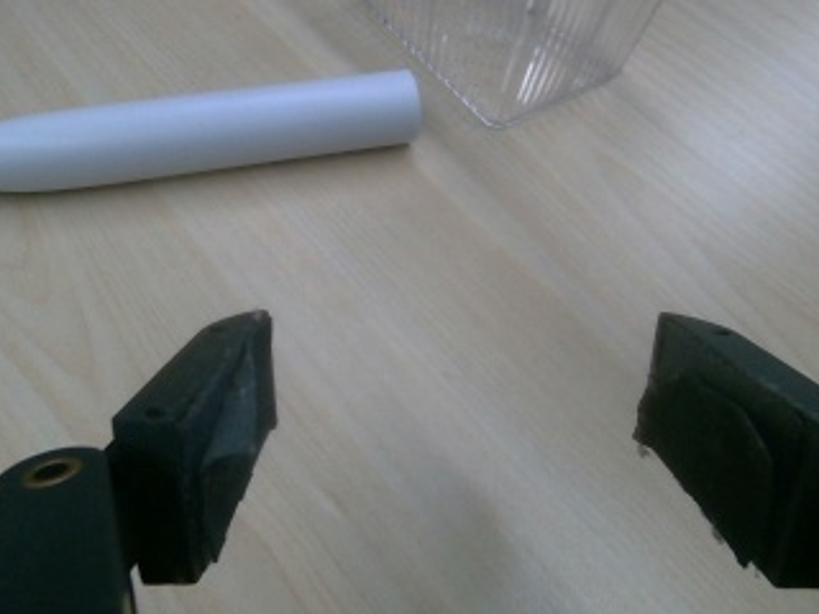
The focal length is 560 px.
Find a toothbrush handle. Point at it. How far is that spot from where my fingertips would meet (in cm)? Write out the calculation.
Where the fingertips would meet: pixel (452, 339), depth ~ 11.2 cm
Toothbrush handle: pixel (185, 131), depth ~ 17.8 cm
Ahead = object depth - fingertip depth = 17.8 - 11.2 = 6.6 cm
Right of the fingertips ~ -8.0 cm
Down from the fingertips ~ -6.3 cm
Total distance = sqrt(ahead**2 + right**2 + down**2) = sqrt(6.6**2 + (-8.0)**2 + (-6.3)**2) = 12.1 cm
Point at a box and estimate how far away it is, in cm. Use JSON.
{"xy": [513, 52], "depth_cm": 19.0}
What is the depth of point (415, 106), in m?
0.196
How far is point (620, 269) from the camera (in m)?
0.197
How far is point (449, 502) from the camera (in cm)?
15.2
